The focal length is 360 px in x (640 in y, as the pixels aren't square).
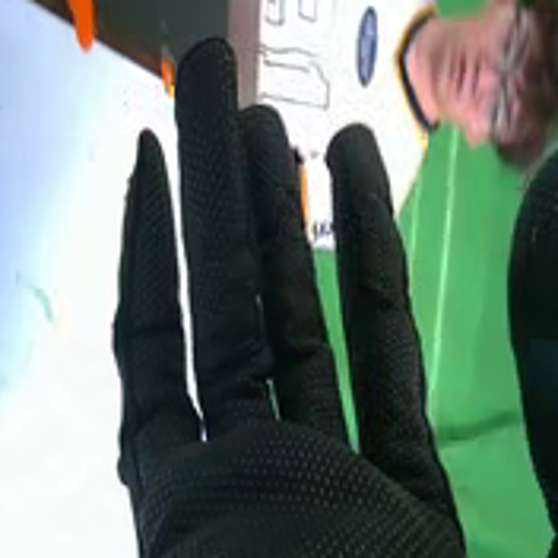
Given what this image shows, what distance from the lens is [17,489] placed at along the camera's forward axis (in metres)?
0.15

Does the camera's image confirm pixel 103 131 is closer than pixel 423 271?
Yes

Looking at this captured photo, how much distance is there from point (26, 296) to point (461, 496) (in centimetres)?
131.4

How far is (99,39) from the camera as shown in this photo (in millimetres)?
179

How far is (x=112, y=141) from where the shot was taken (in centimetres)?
19.2

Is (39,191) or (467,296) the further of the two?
(467,296)

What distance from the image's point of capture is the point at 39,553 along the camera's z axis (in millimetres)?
162

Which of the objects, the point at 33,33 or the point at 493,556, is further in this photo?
the point at 493,556

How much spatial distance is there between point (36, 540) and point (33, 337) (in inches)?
2.10

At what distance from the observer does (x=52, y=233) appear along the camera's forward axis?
0.16 meters

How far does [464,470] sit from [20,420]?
1.29 metres

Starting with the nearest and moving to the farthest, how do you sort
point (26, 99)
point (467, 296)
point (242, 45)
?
point (26, 99), point (242, 45), point (467, 296)

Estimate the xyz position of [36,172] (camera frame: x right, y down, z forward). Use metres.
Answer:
(-0.102, -0.025, 0.149)

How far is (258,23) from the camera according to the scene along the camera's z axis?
0.44 meters

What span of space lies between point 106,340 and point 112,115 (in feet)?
0.23

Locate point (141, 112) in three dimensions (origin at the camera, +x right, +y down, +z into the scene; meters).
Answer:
(-0.082, -0.056, 0.213)

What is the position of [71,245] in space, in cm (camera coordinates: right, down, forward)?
(-9.8, -0.9, 16.8)

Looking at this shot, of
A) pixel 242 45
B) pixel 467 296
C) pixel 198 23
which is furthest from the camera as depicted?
pixel 467 296

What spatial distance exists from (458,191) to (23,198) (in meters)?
1.23

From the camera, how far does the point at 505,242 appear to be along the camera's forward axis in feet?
3.68

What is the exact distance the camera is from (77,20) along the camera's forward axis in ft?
0.54

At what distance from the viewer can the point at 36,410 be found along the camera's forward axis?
0.15 meters
